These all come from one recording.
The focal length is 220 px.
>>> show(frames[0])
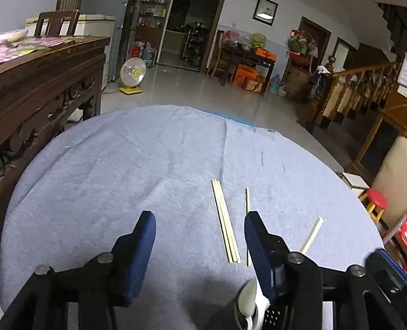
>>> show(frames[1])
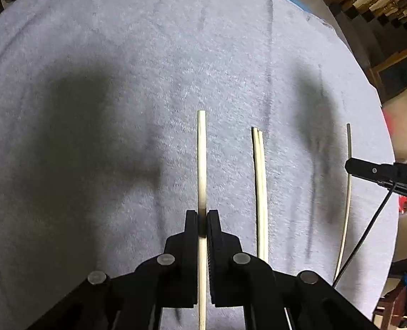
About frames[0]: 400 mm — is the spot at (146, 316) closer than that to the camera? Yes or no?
yes
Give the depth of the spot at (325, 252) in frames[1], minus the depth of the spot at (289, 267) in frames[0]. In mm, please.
202 mm
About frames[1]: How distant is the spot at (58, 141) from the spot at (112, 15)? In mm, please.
158 mm
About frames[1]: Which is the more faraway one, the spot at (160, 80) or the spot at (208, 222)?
the spot at (160, 80)
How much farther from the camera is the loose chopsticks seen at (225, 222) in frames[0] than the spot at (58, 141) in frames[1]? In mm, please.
222 mm
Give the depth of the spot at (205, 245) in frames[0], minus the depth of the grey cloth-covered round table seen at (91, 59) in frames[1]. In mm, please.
153 mm
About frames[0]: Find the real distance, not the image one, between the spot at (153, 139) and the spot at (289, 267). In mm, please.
489 mm
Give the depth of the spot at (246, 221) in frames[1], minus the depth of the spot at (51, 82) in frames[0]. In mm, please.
-156 mm
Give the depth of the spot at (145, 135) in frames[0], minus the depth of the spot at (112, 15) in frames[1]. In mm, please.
340 mm
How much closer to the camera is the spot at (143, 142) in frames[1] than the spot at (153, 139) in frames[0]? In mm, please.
341 mm
